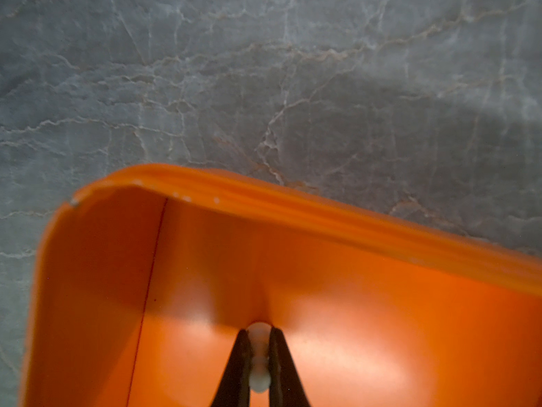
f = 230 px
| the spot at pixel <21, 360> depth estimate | 10.8 cm |
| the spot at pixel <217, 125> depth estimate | 9.6 cm |
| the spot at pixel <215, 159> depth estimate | 9.8 cm |
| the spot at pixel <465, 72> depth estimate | 9.5 cm |
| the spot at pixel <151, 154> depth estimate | 9.7 cm |
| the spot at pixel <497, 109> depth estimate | 9.7 cm |
